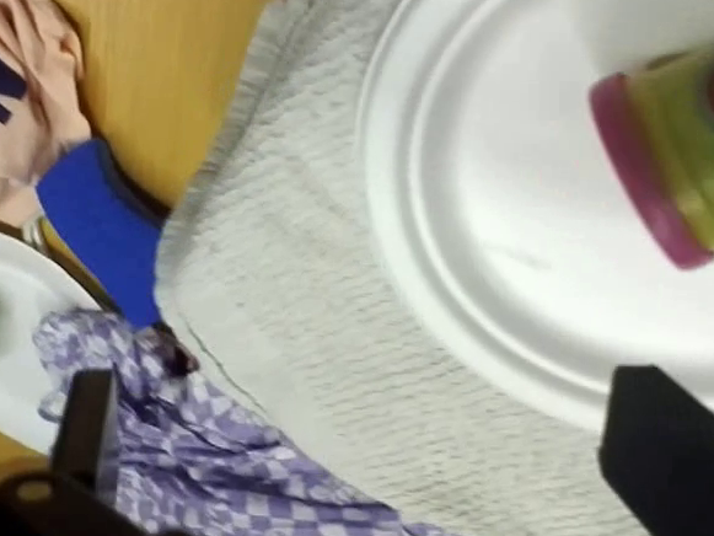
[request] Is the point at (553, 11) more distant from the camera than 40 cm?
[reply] No.
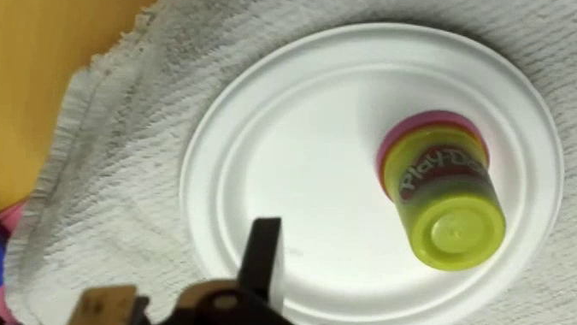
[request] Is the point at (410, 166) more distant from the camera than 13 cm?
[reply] Yes.
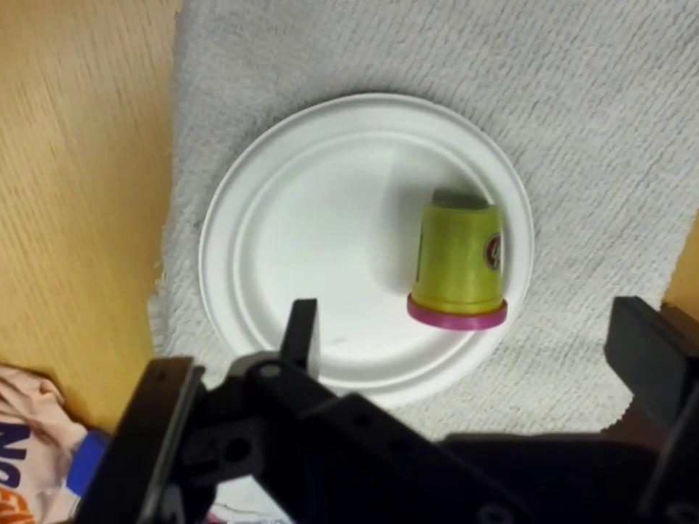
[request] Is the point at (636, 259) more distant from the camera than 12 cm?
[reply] Yes.
